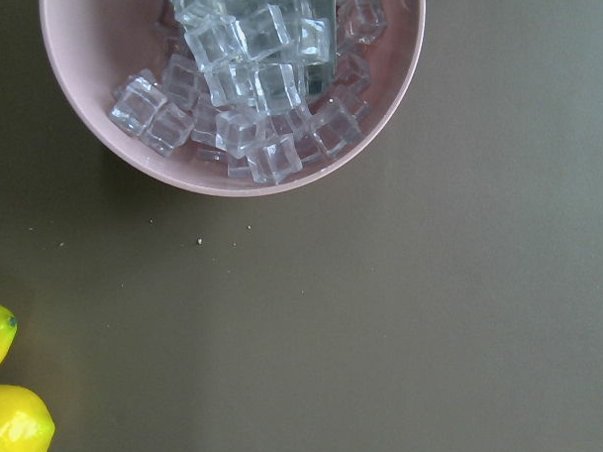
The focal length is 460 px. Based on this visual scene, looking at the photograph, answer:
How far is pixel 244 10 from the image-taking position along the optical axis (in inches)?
9.77

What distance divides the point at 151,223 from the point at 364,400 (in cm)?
20.7

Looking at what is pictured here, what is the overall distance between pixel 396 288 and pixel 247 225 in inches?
4.80

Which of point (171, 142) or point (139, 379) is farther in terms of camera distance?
point (139, 379)

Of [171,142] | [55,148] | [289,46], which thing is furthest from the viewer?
[55,148]

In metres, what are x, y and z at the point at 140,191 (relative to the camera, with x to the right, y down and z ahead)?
(-0.118, -0.025, 0.336)

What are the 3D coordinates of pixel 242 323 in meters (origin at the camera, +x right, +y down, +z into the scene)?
(-0.044, 0.073, 0.341)

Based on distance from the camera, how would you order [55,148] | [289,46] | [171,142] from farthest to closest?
[55,148], [171,142], [289,46]

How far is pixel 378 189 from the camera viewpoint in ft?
1.122

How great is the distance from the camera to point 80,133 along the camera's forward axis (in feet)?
1.091

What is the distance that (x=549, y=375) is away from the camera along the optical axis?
351mm

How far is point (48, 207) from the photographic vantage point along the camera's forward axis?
0.333m

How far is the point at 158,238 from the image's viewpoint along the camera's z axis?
337 mm

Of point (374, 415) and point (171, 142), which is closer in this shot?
point (171, 142)

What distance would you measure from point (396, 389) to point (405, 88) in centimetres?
22.4

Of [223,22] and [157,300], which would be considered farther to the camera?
[157,300]

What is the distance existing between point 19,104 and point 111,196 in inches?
3.63

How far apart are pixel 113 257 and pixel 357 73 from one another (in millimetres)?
215

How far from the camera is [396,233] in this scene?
34.4 centimetres

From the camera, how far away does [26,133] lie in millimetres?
331

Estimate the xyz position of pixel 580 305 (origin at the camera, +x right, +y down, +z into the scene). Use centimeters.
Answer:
(21.6, 6.2, 35.0)

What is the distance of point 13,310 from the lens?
1.097 ft

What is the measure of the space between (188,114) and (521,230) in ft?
0.840
